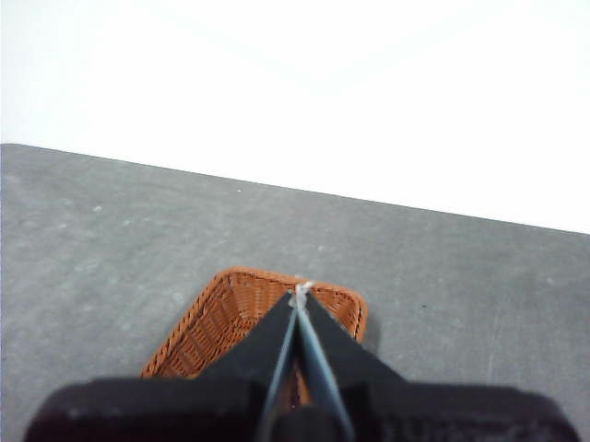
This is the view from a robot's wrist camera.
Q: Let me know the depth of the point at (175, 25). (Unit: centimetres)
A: Roughly 75.8 centimetres from the viewpoint.
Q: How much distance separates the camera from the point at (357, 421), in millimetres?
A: Roughly 61 millimetres.
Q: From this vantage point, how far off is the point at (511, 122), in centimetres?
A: The depth is 69.9 centimetres.
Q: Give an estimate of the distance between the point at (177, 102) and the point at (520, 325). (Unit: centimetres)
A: Roughly 71.2 centimetres in a straight line.
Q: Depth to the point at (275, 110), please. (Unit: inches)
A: Somewhere near 31.1 inches.
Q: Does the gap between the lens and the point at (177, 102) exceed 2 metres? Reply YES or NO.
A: NO.
